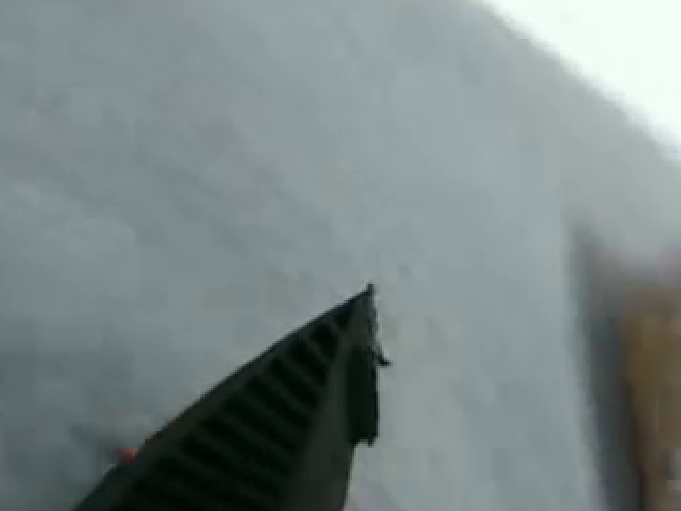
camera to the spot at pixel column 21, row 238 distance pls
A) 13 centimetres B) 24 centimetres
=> B
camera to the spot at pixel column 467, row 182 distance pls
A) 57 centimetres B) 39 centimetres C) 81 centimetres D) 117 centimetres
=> B
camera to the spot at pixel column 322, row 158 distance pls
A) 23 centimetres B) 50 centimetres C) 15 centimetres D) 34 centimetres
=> D
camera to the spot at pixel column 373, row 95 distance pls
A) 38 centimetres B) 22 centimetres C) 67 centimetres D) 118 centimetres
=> A
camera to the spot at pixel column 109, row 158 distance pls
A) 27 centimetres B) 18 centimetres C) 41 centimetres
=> A
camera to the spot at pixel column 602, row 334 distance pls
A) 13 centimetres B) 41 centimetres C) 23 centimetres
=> B
